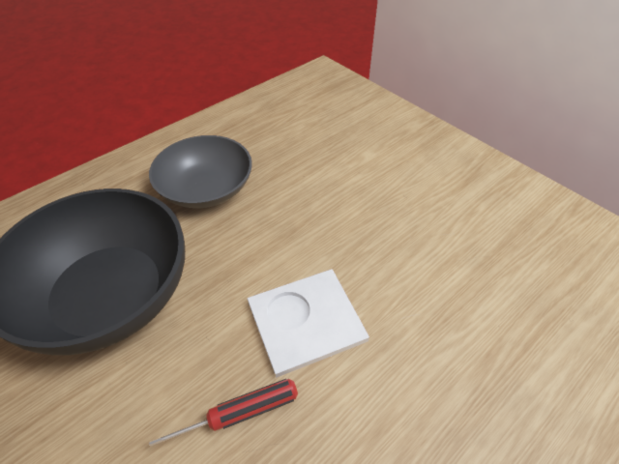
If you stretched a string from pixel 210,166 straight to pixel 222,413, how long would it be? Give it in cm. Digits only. 32.0
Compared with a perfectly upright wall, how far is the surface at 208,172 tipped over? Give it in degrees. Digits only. 89
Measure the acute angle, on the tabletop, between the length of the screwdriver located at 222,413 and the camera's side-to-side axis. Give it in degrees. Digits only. 21
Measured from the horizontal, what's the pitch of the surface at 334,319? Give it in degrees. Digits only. 0
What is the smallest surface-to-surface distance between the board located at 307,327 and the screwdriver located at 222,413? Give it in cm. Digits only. 0.8
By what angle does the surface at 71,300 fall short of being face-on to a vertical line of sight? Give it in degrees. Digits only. 0
